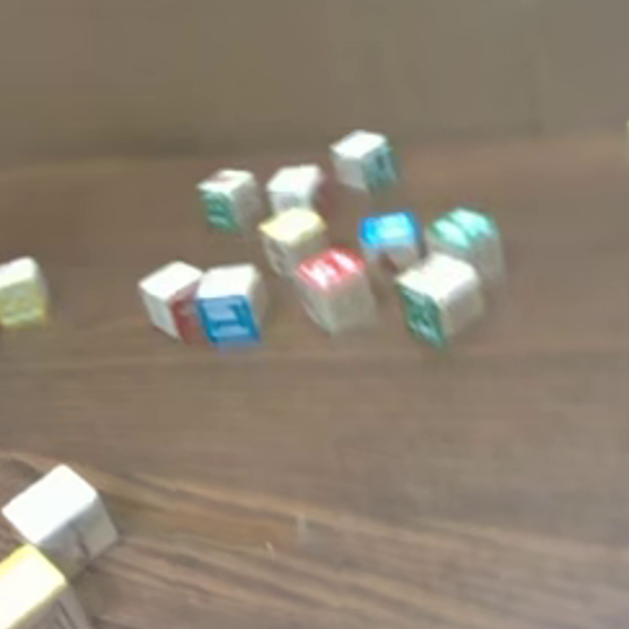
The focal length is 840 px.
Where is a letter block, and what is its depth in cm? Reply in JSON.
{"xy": [317, 270], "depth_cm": 45.3}
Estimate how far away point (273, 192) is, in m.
0.57
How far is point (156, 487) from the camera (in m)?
0.38
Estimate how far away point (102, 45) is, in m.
0.76
